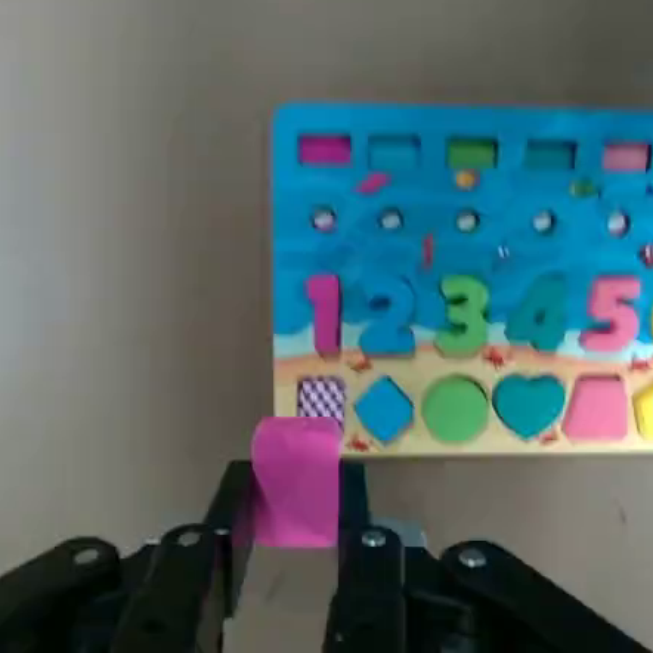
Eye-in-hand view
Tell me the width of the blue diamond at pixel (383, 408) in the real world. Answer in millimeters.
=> 28 mm
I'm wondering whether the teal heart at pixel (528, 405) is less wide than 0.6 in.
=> No
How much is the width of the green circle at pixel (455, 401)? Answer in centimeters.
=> 3.4 cm
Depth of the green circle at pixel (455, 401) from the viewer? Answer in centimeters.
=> 29.3 cm
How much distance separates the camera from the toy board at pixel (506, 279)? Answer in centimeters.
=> 28.3 cm
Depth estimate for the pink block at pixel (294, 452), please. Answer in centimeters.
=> 14.7 cm
